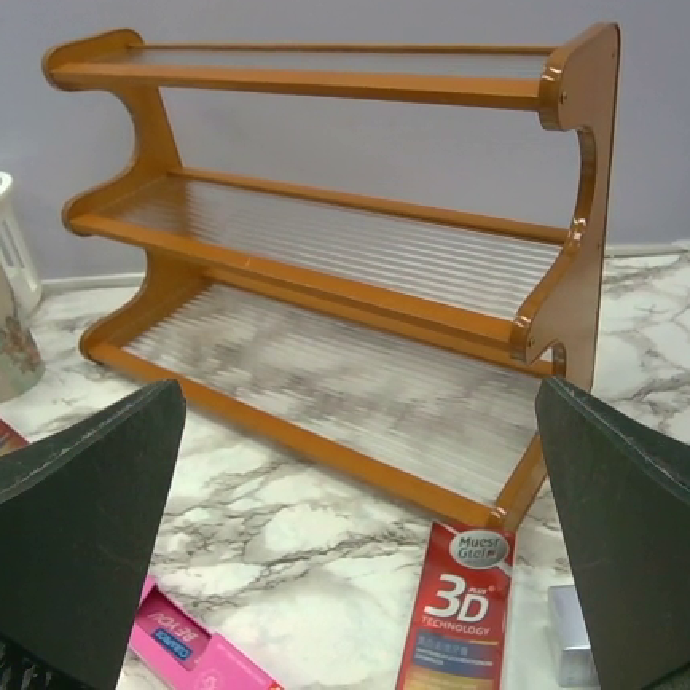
From which side should air be blown at the pink carton at (188, 657) to move it away from the photo's middle, right or left? right
With the gripper at the image centre, which of its sides is more likely to bump the pink carton at (188, 657), left or right? left
If someone blew on the red carton at (453, 650) from the side facing the middle of the photo, which way would it drift in the image, left or right? right
To push the red carton at (453, 650) off the farther of the photo's left and right edges, which side of it do I poke, right or left? right
